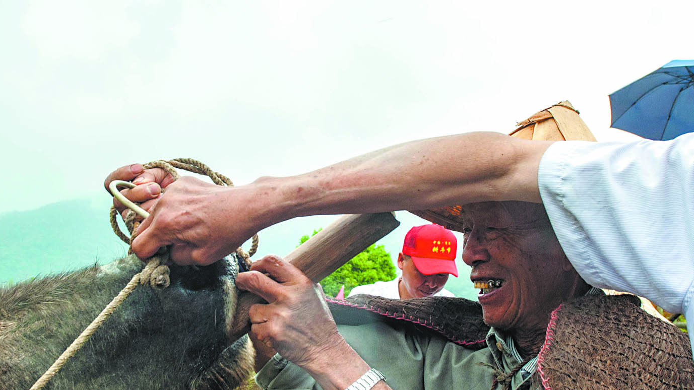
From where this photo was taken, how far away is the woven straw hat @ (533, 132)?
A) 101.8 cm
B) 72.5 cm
A
